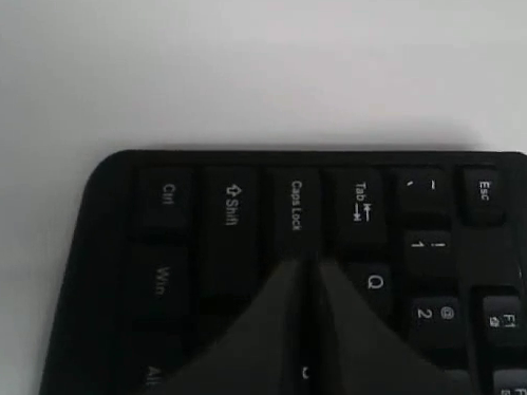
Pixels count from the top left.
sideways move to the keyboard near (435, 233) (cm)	4 right
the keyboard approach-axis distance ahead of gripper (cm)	4
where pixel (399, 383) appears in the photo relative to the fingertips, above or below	below
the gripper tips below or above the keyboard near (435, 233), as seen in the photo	below
